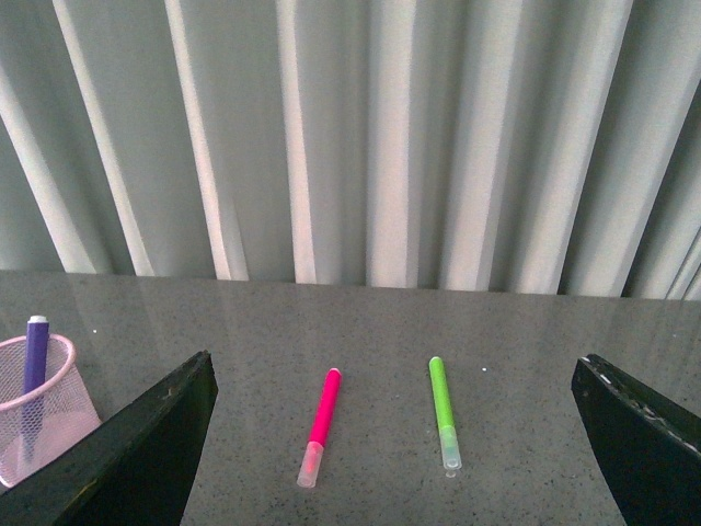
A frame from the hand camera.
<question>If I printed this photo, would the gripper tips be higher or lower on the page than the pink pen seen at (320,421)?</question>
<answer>higher</answer>
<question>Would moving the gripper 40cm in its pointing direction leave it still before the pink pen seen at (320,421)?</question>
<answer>no</answer>
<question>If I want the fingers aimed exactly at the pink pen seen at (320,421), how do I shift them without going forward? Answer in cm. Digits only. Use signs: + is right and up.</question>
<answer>(-3.8, -26.0)</answer>
